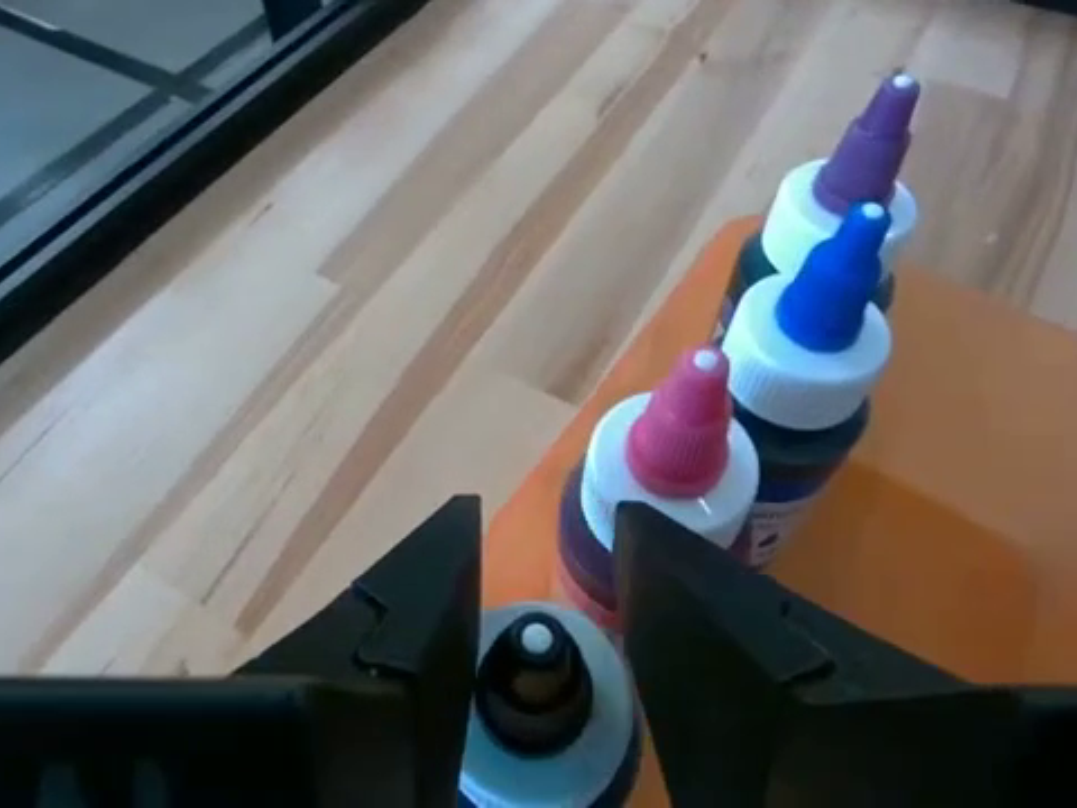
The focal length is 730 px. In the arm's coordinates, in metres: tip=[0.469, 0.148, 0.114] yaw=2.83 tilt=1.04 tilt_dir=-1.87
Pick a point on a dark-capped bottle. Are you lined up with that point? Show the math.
Dark-capped bottle: at (539, 683)
Going straight down, the gripper lands at: (540, 729)
Error right in the picture ≈ -0.005 m
Error up in the picture ≈ -0.025 m (measured in the arm's xy plane; from this camera angle, the point appears above the landing spot)
Picture right, in the arm's axes = (cos(yaw), sin(yaw)) = (cos(2.83), sin(2.83)) = (-0.952, 0.307)
Picture up, in the arm's axes = (-sin(yaw), cos(yaw)) = (-0.307, -0.952)
Move = error right × picture right + error up × picture up = -0.005 × (-0.952, 0.307) + (-0.025) × (-0.307, -0.952) = (0.012, 0.022) m
Goal = tip + move = (0.469, 0.148) + (0.012, 0.022) = (0.481, 0.170) m
Length of the move = √(0.012² + 0.022²) = 0.025 m
Lined up (within 0.02 m)? 0.025 ≥ 0.02, so no
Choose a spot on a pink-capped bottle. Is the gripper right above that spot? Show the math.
Pink-capped bottle: at (669, 481)
Going straight down, the gripper lands at: (540, 729)
Error right in the picture ≈ 0.016 m
Error up in the picture ≈ 0.004 m
Picture right, in the arm's axes = (cos(yaw), sin(yaw)) = (cos(2.83), sin(2.83)) = (-0.952, 0.307)
Picture up, in the arm's axes = (-sin(yaw), cos(yaw)) = (-0.307, -0.952)
Move = error right × picture right + error up × picture up = 0.016 × (-0.952, 0.307) + 0.004 × (-0.307, -0.952) = (-0.016, 0.001) m
Goal = tip + move = (0.469, 0.148) + (-0.016, 0.001) = (0.453, 0.149) m
Length of the move = √((-0.016)² + 0.001²) = 0.016 m
Lined up (within 0.02 m)? 0.016 < 0.02, so yes
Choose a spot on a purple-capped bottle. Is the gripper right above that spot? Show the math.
Purple-capped bottle: at (869, 158)
Going straight down, the gripper lands at: (540, 729)
Error right in the picture ≈ 0.060 m
Error up in the picture ≈ 0.069 m
Picture right, in the arm's axes = (cos(yaw), sin(yaw)) = (cos(2.83), sin(2.83)) = (-0.952, 0.307)
Picture up, in the arm's axes = (-sin(yaw), cos(yaw)) = (-0.307, -0.952)
Move = error right × picture right + error up × picture up = 0.060 × (-0.952, 0.307) + 0.069 × (-0.307, -0.952) = (-0.078, -0.047) m
Goal = tip + move = (0.469, 0.148) + (-0.078, -0.047) = (0.391, 0.101) m
Length of the move = √((-0.078)² + (-0.047)²) = 0.091 m
Lined up (within 0.02 m)? 0.091 ≥ 0.02, so no
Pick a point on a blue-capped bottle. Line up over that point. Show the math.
Blue-capped bottle: at (815, 362)
Going straight down, the gripper lands at: (540, 729)
Error right in the picture ≈ 0.044 m
Error up in the picture ≈ 0.030 m
Picture right, in the arm's axes = (cos(yaw), sin(yaw)) = (cos(2.83), sin(2.83)) = (-0.952, 0.307)
Picture up, in the arm's axes = (-sin(yaw), cos(yaw)) = (-0.307, -0.952)
Move = error right × picture right + error up × picture up = 0.044 × (-0.952, 0.307) + 0.030 × (-0.307, -0.952) = (-0.051, -0.015) m
Goal = tip + move = (0.469, 0.148) + (-0.051, -0.015) = (0.418, 0.133) m
Length of the move = √((-0.051)² + (-0.015)²) = 0.053 m
Already lined up (within 0.02 m)? 0.053 ≥ 0.02, so no
